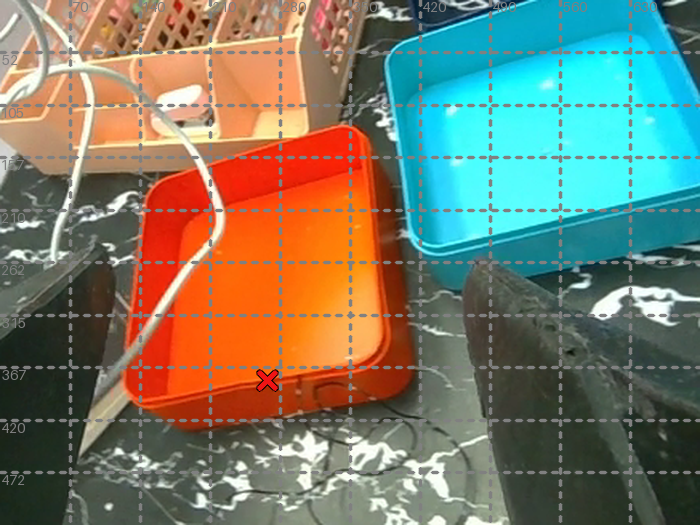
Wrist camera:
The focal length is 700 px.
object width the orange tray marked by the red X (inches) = 8
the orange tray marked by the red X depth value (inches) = 16
